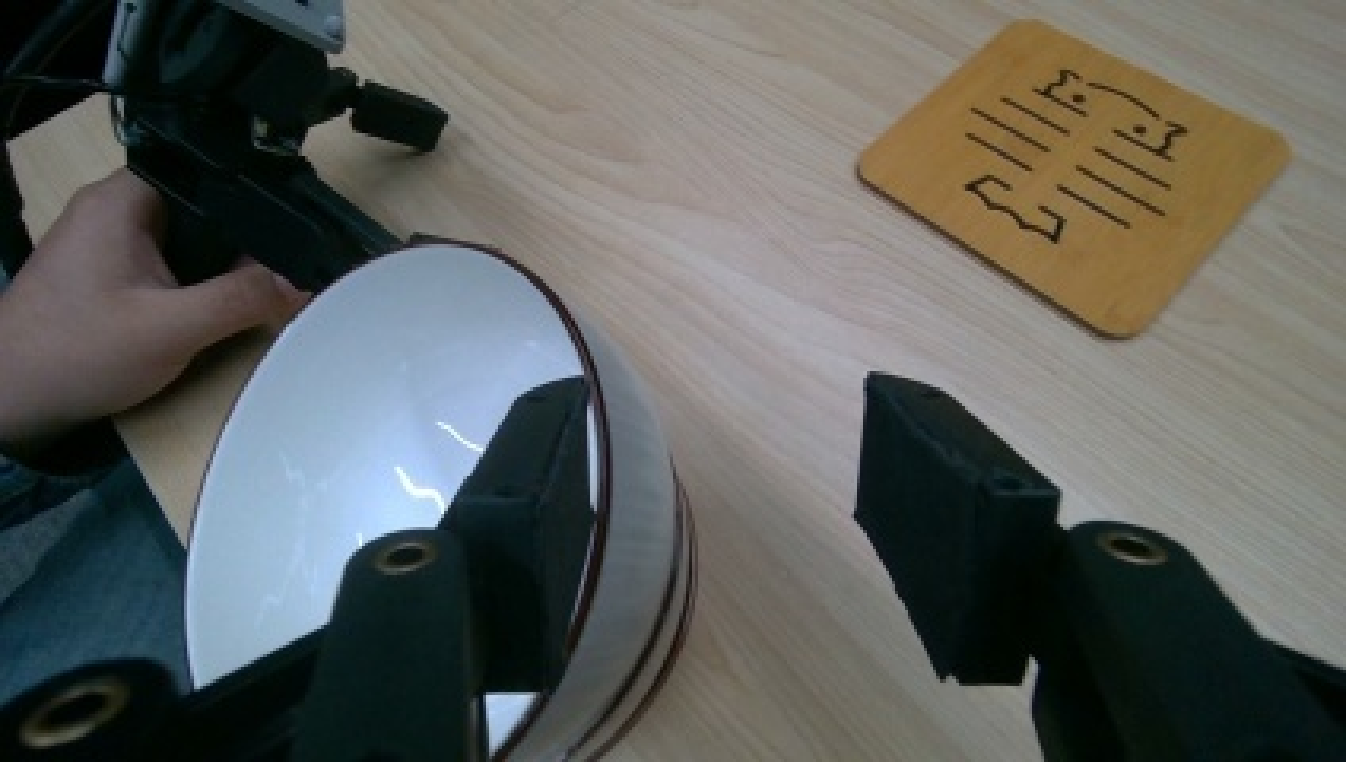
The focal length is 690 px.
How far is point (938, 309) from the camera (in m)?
0.289
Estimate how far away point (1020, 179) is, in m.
0.311
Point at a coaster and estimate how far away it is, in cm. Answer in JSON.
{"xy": [1087, 173], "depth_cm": 31.0}
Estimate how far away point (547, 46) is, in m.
0.381
